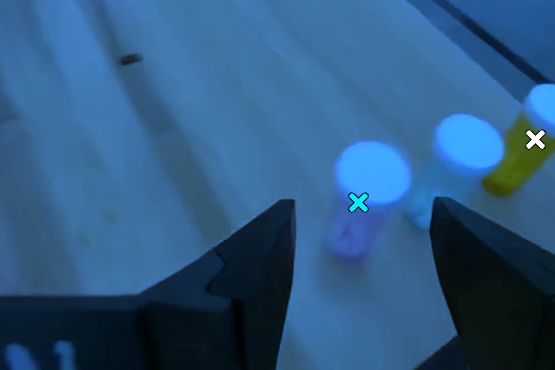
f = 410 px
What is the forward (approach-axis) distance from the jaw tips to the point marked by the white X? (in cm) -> 7.7
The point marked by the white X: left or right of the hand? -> right
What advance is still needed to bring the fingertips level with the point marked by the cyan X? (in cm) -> 3.2
